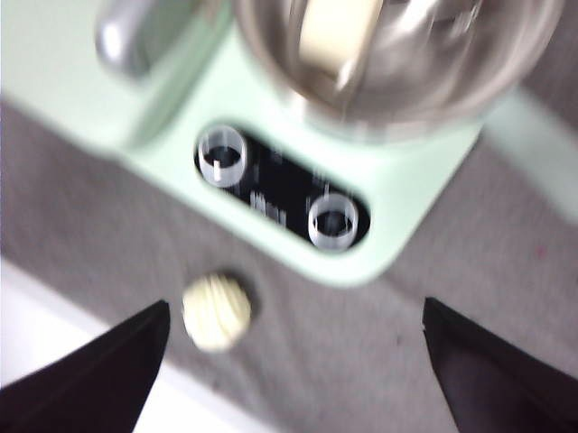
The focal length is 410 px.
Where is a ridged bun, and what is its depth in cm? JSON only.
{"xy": [218, 311], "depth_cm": 32.3}
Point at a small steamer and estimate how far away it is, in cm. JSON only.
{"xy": [397, 54], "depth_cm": 23.6}
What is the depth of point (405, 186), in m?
0.28
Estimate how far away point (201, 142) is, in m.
0.27
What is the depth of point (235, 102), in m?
0.28
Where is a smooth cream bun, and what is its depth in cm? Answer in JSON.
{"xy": [336, 27], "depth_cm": 21.4}
